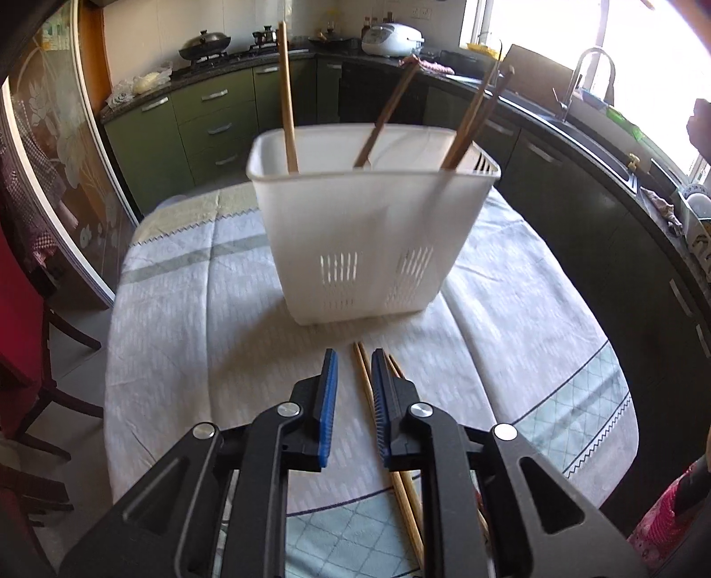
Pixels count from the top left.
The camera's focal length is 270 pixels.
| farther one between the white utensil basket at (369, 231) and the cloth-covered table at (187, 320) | The cloth-covered table. |
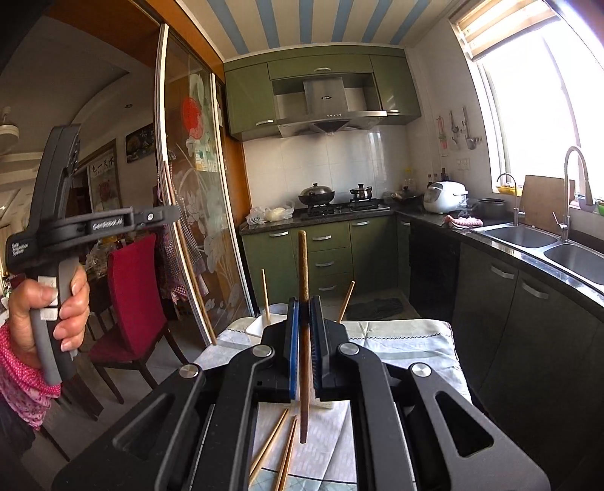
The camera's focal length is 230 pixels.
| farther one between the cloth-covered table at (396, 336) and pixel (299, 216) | Pixel (299, 216). |
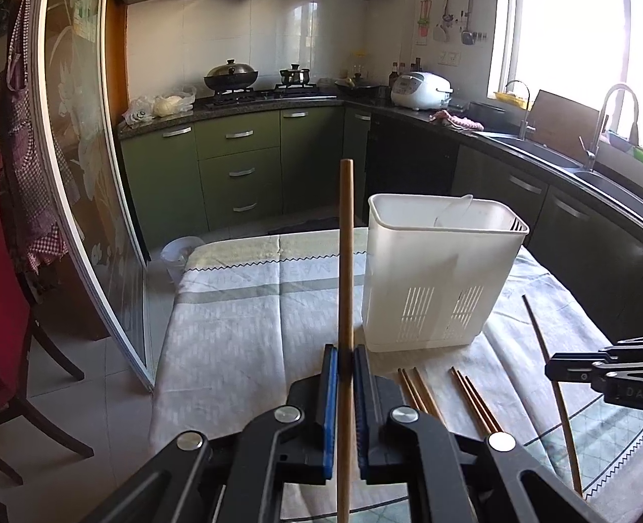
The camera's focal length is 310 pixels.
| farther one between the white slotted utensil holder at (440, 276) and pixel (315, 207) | Pixel (315, 207). |
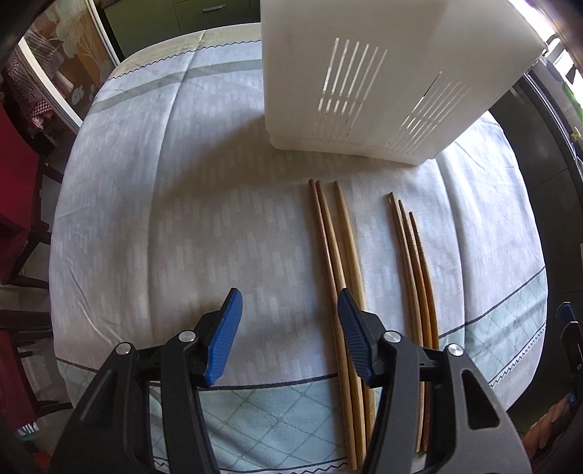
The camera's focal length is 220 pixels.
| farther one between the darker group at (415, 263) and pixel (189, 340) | The darker group at (415, 263). |
